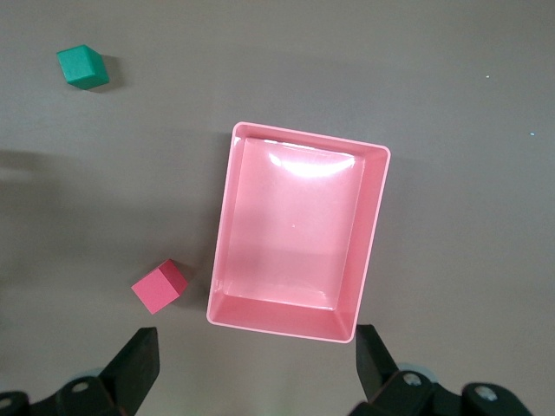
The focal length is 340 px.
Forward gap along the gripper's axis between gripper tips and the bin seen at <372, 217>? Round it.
approximately 36 cm
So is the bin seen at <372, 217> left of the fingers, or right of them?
right
